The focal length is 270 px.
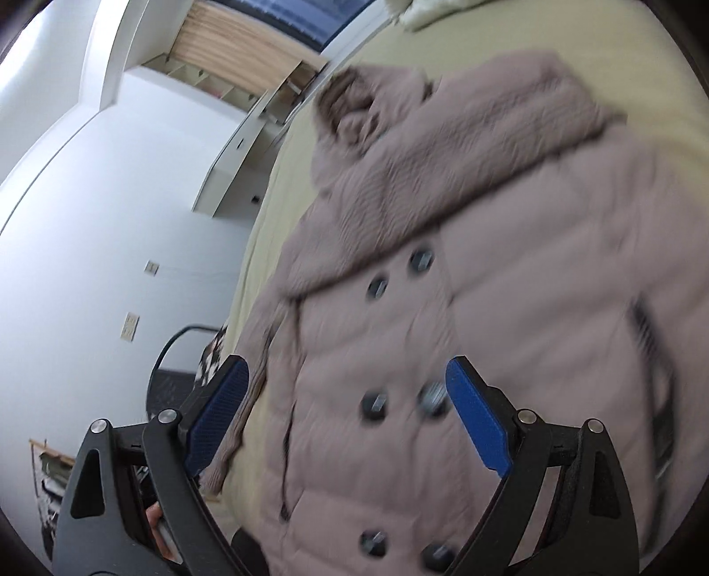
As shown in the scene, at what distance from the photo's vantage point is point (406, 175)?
0.895 ft

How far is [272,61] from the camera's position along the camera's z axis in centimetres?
207.6

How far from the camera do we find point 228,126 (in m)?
2.06

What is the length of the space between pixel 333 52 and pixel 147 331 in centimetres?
307.2

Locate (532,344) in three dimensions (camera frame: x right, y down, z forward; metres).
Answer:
(0.118, 0.038, 0.146)

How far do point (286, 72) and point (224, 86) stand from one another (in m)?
0.71

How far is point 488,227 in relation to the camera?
0.667 feet

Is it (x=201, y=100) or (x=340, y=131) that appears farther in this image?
(x=201, y=100)

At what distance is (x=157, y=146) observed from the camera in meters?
1.78

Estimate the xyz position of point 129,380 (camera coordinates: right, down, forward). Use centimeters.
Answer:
(-143.5, 60.6, 125.7)

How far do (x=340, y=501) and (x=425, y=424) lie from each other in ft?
0.44

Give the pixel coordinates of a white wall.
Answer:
(111, 200)

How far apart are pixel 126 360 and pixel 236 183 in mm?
1798

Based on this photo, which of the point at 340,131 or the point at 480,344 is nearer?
the point at 480,344

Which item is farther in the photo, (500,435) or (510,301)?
(510,301)

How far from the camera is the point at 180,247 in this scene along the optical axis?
1758mm

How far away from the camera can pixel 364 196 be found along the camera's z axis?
1.010 ft

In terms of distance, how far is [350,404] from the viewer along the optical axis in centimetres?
25.7
